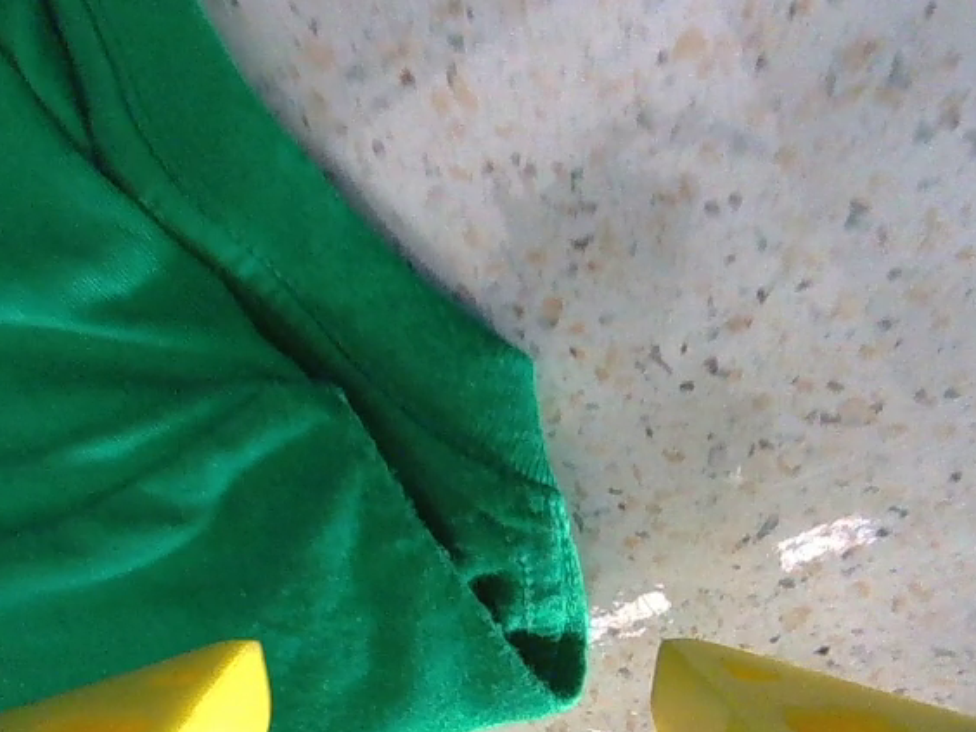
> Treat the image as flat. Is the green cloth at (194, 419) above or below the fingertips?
Above.
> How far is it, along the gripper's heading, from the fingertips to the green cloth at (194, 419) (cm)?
3.4 centimeters.
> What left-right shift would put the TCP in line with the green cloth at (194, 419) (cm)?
4.4 centimeters to the left.
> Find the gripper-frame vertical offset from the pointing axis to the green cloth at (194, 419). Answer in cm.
2.2 centimeters up.
